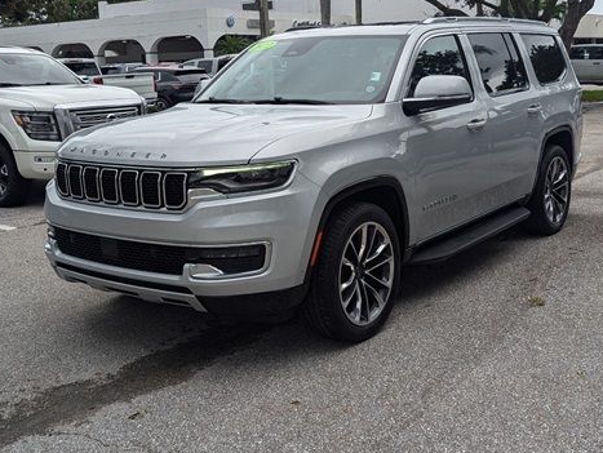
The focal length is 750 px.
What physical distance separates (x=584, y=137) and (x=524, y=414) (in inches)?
491

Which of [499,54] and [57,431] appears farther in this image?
[499,54]

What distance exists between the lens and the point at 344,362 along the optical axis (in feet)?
13.6

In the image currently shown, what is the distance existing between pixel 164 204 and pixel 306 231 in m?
0.75

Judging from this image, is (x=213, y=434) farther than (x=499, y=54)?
No

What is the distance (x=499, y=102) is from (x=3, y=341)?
3900 mm

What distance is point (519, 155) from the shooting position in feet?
19.9

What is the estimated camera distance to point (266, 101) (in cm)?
501

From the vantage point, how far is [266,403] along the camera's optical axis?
3699 millimetres

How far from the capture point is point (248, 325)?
4762 mm

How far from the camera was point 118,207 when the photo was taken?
13.3 ft

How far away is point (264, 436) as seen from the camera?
338 cm

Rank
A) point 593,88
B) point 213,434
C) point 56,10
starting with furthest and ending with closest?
point 56,10
point 593,88
point 213,434

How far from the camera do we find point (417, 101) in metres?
4.61

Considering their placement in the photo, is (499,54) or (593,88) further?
(593,88)

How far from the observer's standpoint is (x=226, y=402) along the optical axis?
372cm

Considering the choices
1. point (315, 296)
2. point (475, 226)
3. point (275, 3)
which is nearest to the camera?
point (315, 296)

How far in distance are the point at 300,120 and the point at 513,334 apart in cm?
178

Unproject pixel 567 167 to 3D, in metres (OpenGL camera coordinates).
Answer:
(2.50, 0.56, -7.08)

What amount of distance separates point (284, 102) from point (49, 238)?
1.70m

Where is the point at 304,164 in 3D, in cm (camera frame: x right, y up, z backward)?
(1, 32, -391)

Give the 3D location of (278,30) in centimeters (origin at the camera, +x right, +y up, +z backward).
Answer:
(-135, 1142, -4331)

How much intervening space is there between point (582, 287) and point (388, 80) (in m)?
2.07
